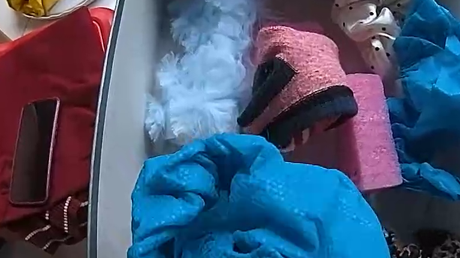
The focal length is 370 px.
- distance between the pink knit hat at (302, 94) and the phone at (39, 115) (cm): 46.1
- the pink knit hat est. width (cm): 5.6
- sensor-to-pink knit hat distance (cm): 18.2
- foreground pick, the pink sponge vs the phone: pink sponge
